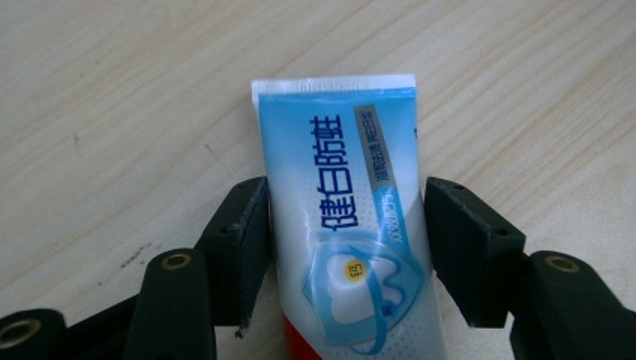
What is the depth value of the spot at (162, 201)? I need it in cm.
around 12 cm
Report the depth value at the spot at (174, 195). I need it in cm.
around 12 cm
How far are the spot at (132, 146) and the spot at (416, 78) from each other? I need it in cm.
around 11 cm
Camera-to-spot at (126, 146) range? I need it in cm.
around 12 cm
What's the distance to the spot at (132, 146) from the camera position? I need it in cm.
around 12 cm
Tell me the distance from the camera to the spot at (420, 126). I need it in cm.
around 12 cm
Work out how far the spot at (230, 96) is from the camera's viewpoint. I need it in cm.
around 13 cm
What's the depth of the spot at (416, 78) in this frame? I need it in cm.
around 13 cm
